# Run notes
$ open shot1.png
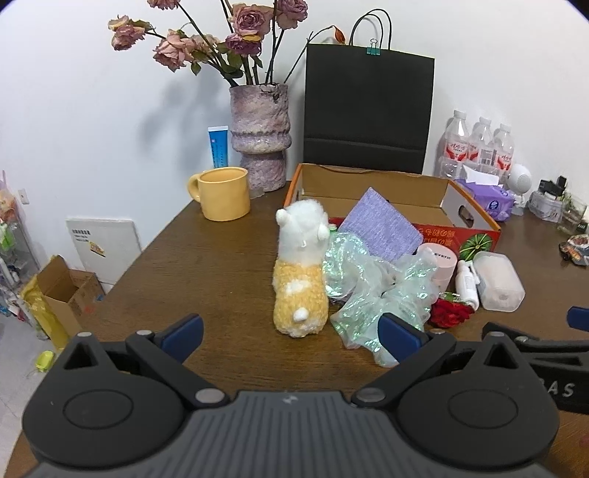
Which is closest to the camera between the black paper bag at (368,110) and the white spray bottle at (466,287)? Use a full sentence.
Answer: Of the two, the black paper bag at (368,110) and the white spray bottle at (466,287), the one nearest the camera is the white spray bottle.
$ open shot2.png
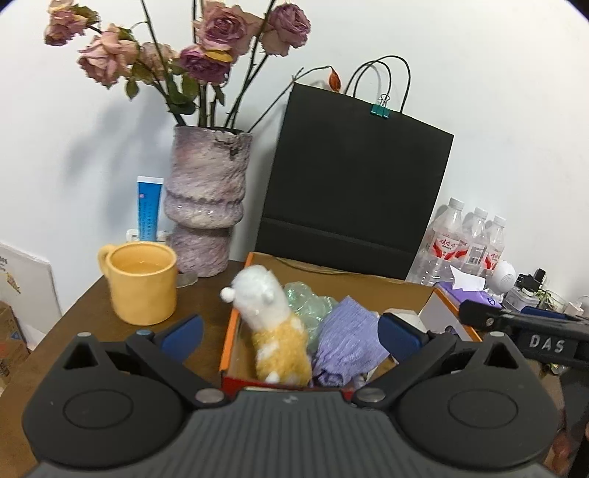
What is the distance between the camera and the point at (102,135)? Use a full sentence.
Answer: The camera sees the point at (102,135) at a depth of 445 mm.
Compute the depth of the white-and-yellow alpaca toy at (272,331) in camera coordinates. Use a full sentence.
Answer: The depth of the white-and-yellow alpaca toy at (272,331) is 271 mm.
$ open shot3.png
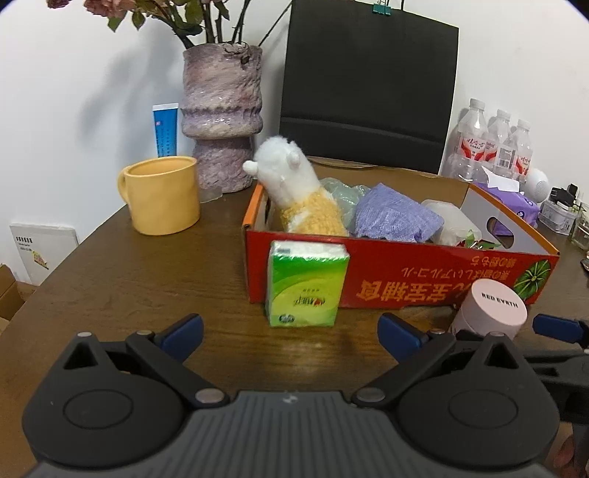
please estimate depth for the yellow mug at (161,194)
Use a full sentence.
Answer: The yellow mug at (161,194) has a depth from the camera of 284 mm.
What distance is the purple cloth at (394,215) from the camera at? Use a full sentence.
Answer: Looking through the camera, the purple cloth at (394,215) is about 261 mm away.
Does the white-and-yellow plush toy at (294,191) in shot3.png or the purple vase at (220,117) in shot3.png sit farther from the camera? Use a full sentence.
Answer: Comparing the white-and-yellow plush toy at (294,191) in shot3.png with the purple vase at (220,117) in shot3.png, the object at greater depth is the purple vase.
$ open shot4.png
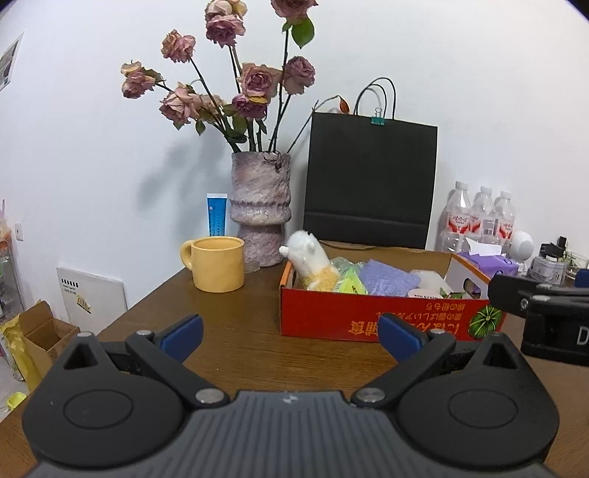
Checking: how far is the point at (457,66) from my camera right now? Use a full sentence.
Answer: The depth of the point at (457,66) is 496 mm.
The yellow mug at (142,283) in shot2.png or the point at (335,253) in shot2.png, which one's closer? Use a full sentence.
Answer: Of the point at (335,253) in shot2.png and the yellow mug at (142,283) in shot2.png, the lower depth value goes to the yellow mug at (142,283) in shot2.png.
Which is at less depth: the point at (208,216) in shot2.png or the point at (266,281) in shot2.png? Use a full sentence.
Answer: Of the point at (208,216) in shot2.png and the point at (266,281) in shot2.png, nearest the camera position is the point at (266,281) in shot2.png.
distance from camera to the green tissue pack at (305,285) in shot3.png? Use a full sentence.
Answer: The green tissue pack at (305,285) in shot3.png sits 179 mm from the camera.
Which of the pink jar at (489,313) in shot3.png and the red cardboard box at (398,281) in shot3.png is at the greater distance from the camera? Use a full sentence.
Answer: Ranking the pink jar at (489,313) in shot3.png and the red cardboard box at (398,281) in shot3.png by depth, the farther comes out as the red cardboard box.
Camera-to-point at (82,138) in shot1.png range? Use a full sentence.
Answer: From where the picture was taken, the point at (82,138) in shot1.png is about 693 mm away.
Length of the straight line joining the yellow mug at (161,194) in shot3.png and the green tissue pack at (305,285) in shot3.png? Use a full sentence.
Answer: The Euclidean distance from the yellow mug at (161,194) in shot3.png to the green tissue pack at (305,285) in shot3.png measures 207 mm.
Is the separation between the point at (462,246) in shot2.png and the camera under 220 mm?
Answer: no
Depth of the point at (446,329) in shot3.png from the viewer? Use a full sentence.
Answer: Seen from the camera, the point at (446,329) in shot3.png lies at a depth of 207 mm.
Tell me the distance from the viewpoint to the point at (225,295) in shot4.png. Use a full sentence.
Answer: The depth of the point at (225,295) in shot4.png is 450 mm.
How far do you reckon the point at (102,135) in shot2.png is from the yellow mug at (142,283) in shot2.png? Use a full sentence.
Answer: Going straight from the point at (102,135) in shot2.png to the yellow mug at (142,283) in shot2.png covers 397 mm.
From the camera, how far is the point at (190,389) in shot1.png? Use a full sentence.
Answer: The point at (190,389) in shot1.png is at a depth of 61 mm.
